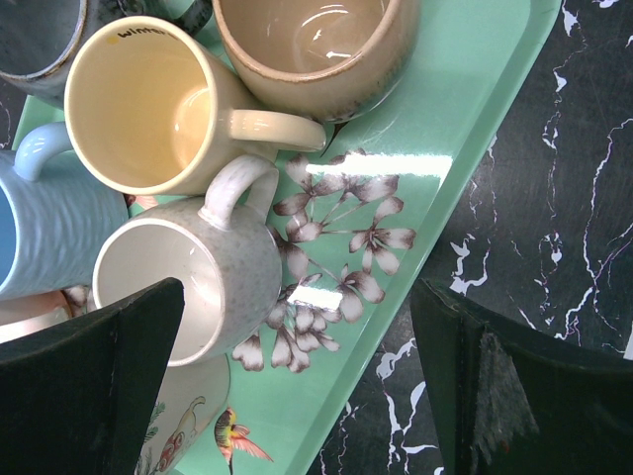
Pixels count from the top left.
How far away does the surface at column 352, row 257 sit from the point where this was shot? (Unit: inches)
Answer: About 10.4 in
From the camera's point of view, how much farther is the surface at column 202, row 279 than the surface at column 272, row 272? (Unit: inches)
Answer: About 1.9 in
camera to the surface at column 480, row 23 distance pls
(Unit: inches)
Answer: About 9.1 in
